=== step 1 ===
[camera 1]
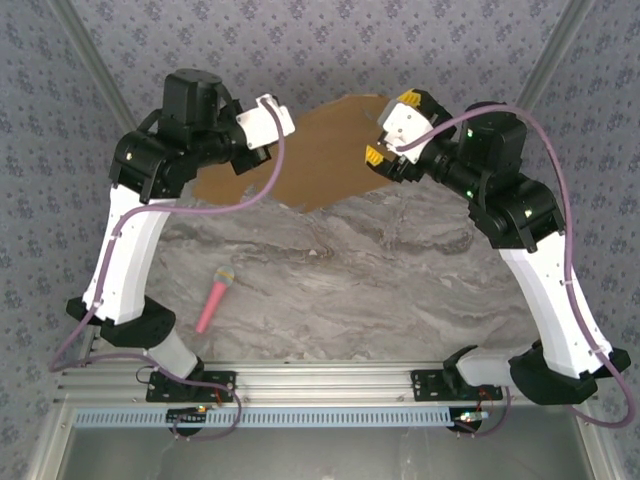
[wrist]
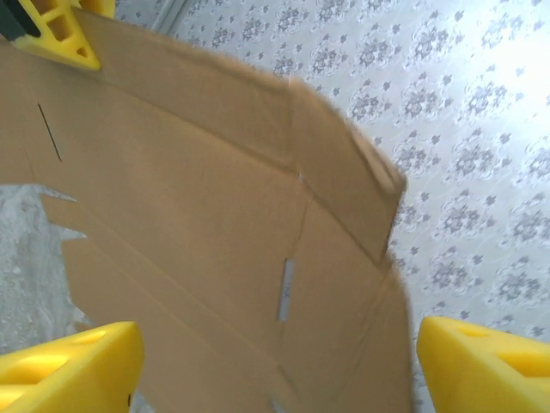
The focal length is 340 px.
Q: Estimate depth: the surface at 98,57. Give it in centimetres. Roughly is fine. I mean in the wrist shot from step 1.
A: 18 cm
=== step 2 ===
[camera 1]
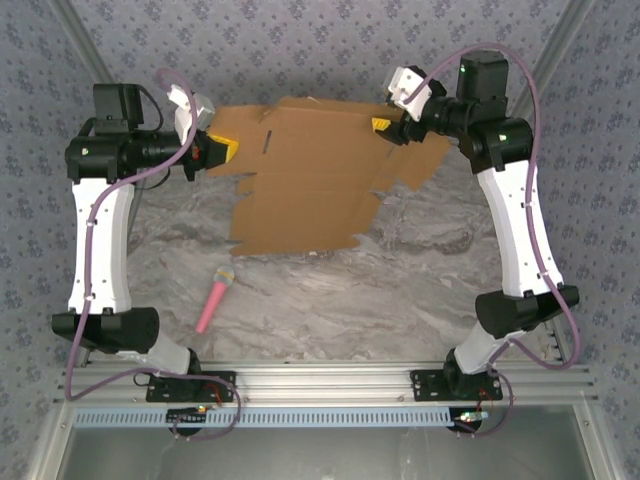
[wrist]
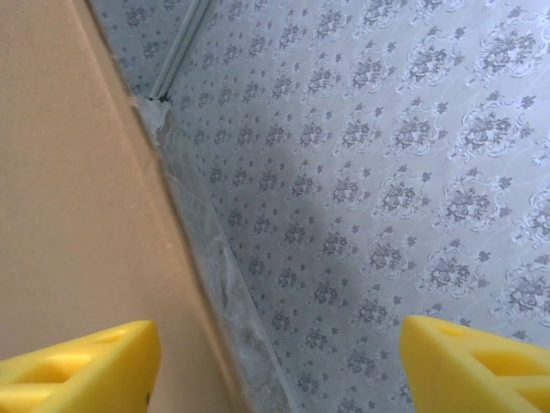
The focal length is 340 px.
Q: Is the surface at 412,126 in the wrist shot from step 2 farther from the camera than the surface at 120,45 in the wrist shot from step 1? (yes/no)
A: yes
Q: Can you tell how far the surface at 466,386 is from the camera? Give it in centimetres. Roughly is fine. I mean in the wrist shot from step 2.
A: 6 cm
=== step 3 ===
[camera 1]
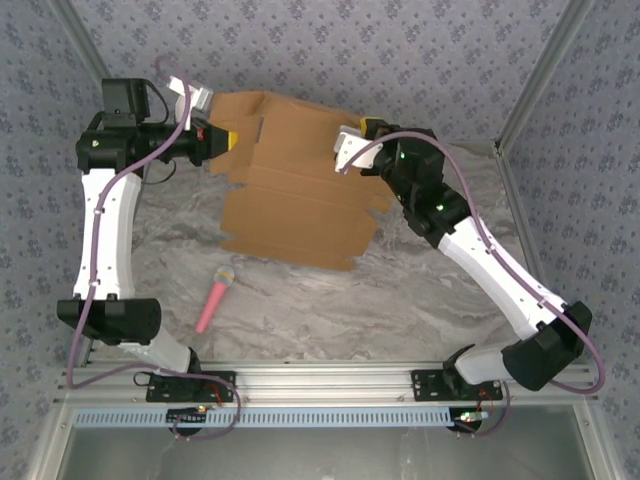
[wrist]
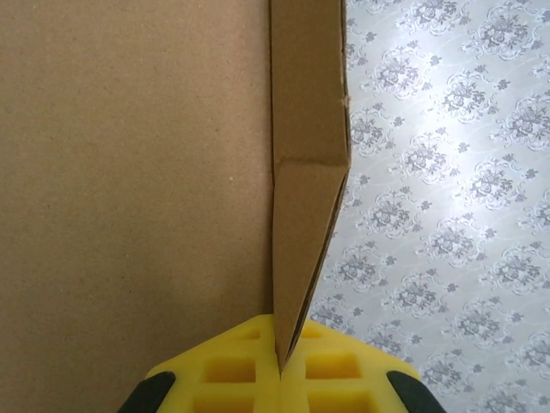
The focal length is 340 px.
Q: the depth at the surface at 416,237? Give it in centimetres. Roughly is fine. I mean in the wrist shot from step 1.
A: 53 cm
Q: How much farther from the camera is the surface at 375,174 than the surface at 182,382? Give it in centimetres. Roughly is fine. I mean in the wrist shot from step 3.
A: 39 cm
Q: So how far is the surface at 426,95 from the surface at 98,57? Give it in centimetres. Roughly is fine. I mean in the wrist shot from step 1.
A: 47 cm
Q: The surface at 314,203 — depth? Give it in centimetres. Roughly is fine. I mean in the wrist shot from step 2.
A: 56 cm
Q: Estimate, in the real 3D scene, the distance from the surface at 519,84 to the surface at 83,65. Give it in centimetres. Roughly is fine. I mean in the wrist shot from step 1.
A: 51 cm
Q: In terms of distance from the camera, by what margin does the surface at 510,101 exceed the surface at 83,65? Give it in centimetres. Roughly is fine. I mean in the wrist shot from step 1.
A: 27 cm
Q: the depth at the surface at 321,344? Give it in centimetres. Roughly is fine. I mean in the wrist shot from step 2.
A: 56 cm
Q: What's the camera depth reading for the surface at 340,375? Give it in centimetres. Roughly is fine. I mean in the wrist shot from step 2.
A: 54 cm
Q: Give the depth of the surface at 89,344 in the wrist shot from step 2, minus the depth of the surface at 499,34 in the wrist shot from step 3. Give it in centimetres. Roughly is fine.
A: -33 cm
